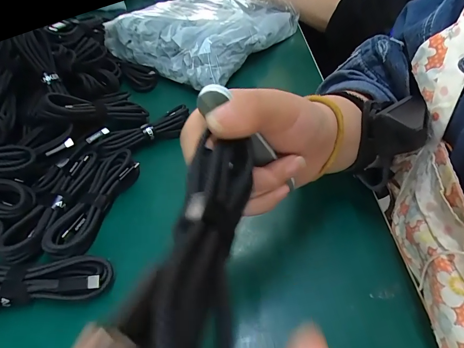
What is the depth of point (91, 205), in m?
0.258
